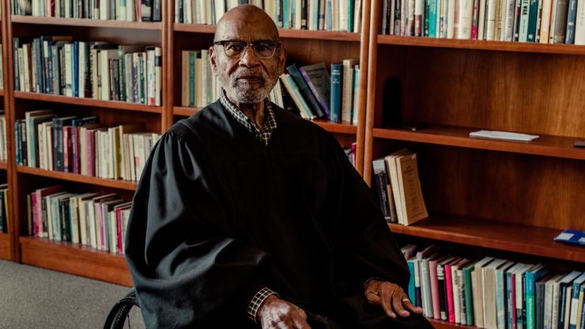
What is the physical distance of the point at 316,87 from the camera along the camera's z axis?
11.5ft

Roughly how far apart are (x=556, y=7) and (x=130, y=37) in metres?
2.17

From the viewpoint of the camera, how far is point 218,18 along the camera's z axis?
3.59m

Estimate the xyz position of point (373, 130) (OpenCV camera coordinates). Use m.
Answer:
(0.33, -0.14, 3.32)

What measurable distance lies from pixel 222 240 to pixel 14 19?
2.50 m

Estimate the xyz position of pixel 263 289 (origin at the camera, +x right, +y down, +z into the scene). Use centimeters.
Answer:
(-7, 32, 210)

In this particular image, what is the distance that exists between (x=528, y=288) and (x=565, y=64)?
2.90 ft

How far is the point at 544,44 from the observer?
2957 mm

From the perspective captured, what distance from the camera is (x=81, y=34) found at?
4.34m

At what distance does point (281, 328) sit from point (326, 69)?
1769 mm

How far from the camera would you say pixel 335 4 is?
337 centimetres

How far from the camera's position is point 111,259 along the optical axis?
13.3 feet

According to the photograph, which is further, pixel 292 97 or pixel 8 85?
pixel 8 85

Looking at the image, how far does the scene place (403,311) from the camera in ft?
7.22

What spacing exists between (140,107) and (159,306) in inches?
74.8

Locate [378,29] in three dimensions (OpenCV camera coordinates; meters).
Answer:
(0.34, -0.54, 3.26)

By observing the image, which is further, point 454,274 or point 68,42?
point 68,42

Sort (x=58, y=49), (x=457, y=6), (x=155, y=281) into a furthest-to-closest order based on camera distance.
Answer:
(x=58, y=49), (x=457, y=6), (x=155, y=281)

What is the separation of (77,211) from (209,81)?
1.07 m

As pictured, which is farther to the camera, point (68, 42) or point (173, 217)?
point (68, 42)

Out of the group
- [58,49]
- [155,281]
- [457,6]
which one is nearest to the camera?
[155,281]

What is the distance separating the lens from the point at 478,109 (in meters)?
3.41

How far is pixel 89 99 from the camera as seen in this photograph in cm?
401
